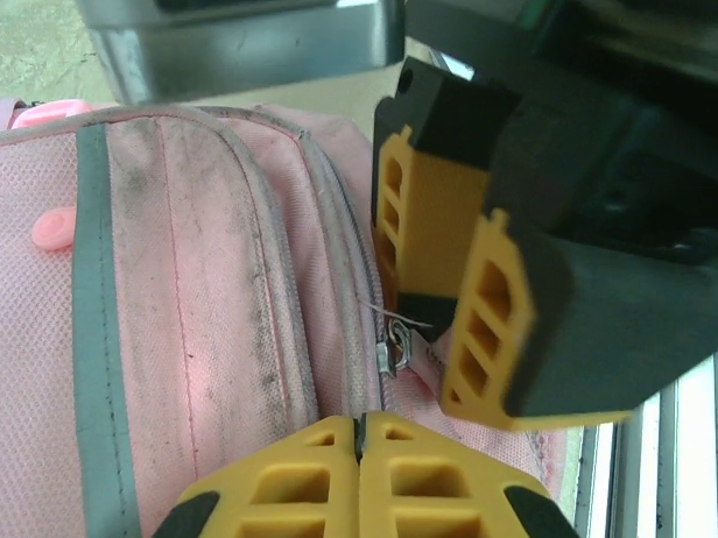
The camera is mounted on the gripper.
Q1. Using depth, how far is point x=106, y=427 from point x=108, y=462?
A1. 0.8 centimetres

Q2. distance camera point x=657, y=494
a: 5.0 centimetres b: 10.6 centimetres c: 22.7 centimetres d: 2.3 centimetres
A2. c

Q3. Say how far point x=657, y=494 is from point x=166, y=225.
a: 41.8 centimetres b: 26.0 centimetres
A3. b

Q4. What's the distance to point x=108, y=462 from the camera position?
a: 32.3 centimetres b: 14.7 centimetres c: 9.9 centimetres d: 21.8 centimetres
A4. c

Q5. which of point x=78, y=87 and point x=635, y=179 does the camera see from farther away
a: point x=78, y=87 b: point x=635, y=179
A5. a

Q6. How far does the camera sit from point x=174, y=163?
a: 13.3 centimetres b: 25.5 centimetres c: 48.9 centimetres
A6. a

